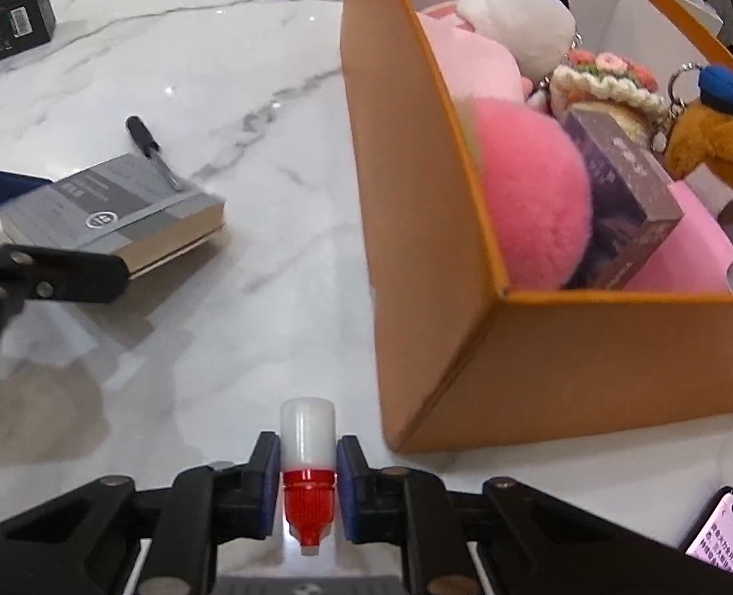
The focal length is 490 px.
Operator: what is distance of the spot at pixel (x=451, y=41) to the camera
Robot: 25.2 cm
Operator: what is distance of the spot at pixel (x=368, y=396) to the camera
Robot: 19.8 cm
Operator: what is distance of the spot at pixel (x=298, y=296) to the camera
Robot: 21.8 cm
